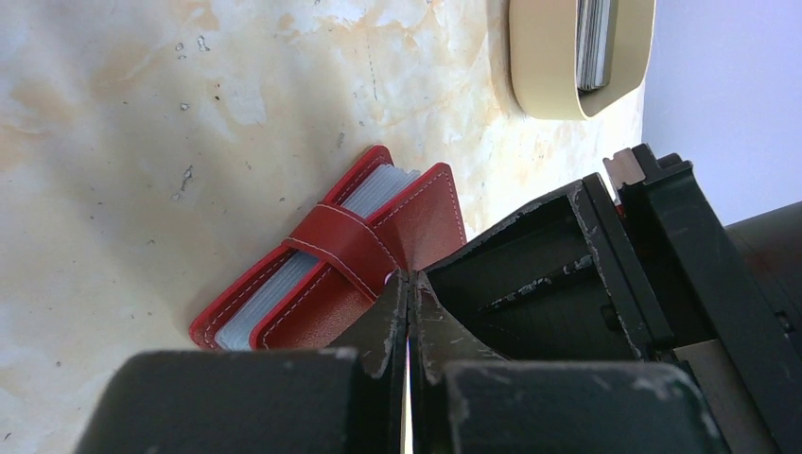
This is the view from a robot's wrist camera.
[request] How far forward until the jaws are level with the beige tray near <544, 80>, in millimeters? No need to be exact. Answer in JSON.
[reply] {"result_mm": 139}
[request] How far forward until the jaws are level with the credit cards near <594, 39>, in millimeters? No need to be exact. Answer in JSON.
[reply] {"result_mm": 220}
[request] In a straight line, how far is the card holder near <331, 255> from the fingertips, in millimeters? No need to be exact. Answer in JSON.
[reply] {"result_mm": 30}
